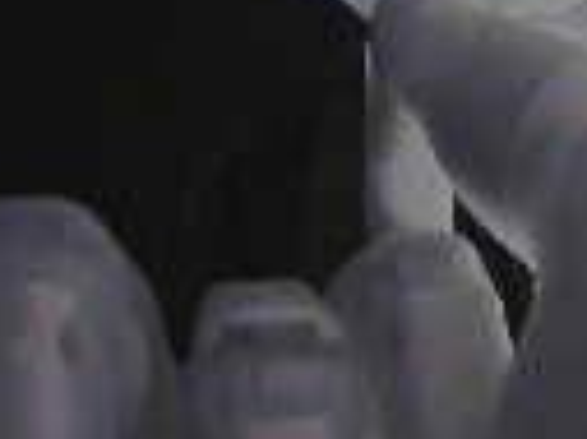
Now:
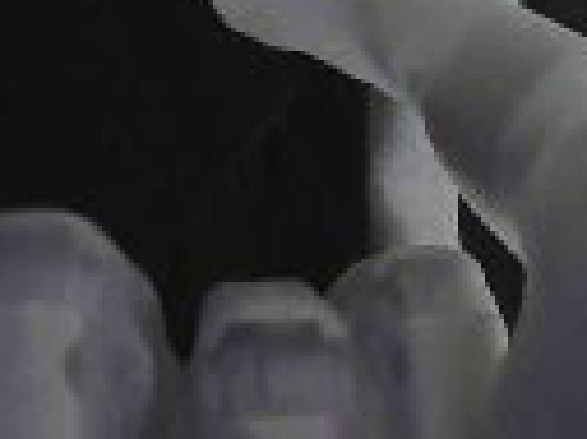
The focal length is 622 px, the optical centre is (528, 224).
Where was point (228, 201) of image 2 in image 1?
[189, 217]
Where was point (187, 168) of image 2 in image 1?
[157, 183]
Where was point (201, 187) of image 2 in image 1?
[167, 201]
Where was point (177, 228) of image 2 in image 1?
[144, 235]
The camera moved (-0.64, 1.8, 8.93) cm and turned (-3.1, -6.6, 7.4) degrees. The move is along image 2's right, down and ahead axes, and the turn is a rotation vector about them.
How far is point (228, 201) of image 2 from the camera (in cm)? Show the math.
Match in image 1: (189, 217)
Lens distortion: too large to triangulate
Depth ≈ 49.5 cm
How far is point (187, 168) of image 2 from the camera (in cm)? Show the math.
Match in image 1: (157, 183)
Lens distortion: too large to triangulate
Depth ≈ 46.6 cm
